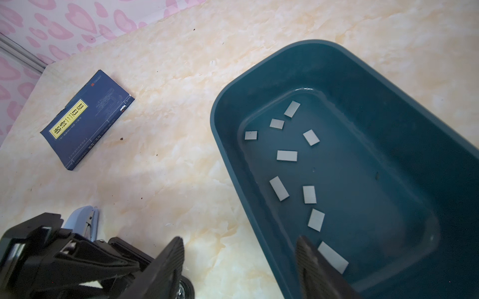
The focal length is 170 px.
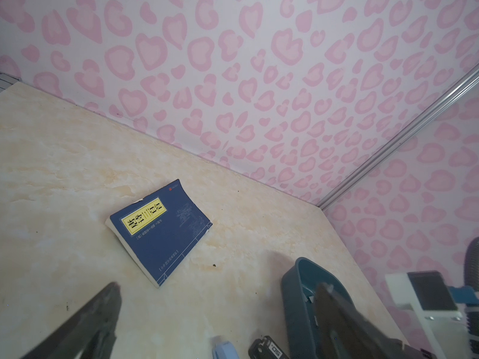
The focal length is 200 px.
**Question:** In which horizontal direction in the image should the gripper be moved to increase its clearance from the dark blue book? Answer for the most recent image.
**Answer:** right

